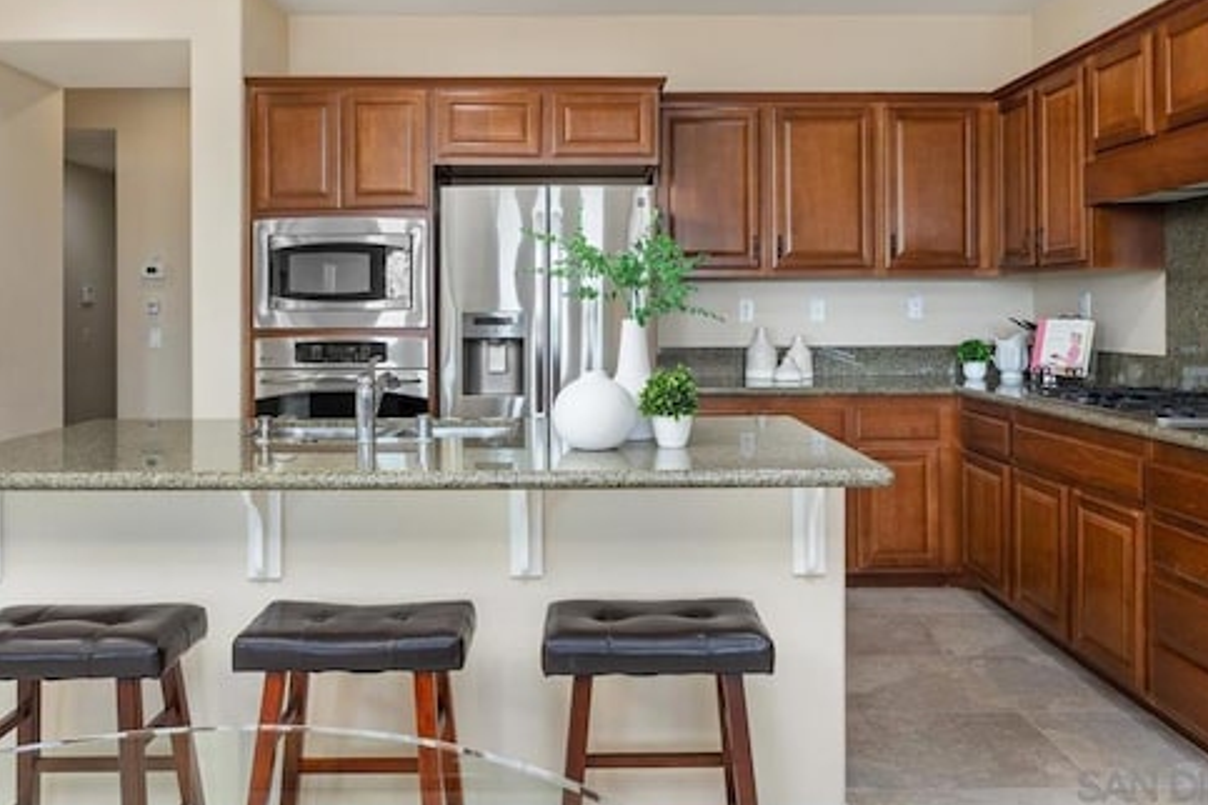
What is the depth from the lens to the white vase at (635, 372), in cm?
253.1
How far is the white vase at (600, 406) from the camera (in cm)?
227.9
